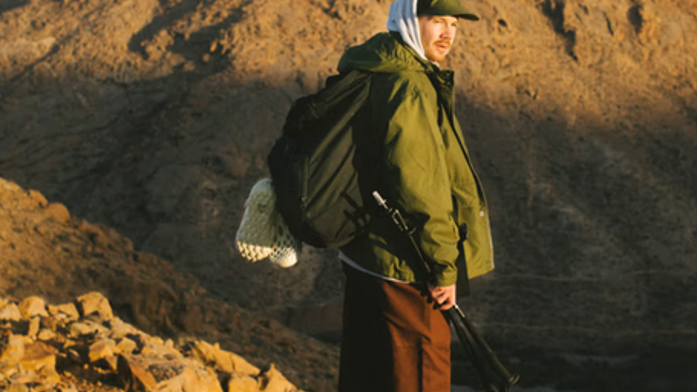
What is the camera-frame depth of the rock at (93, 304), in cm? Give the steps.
Opposite edges: (76, 305), (111, 306)
Actual span across the view ≈ 26.6 cm
Apparent span = √((111 - 76)² + (306 - 305)²) = 35 px
Focal length ≈ 930 px
Distance from the camera = focal length × actual span / apparent span = 930 × 26.6 / 35 = 706.8 cm
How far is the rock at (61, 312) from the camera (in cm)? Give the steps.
Opposite edges: (48, 312), (78, 312)
Actual span across the view ≈ 21.7 cm
Apparent span = 78 - 48 = 30 px
Distance from the camera = focal length × actual span / apparent span = 930 × 21.7 / 30 = 672.7 cm
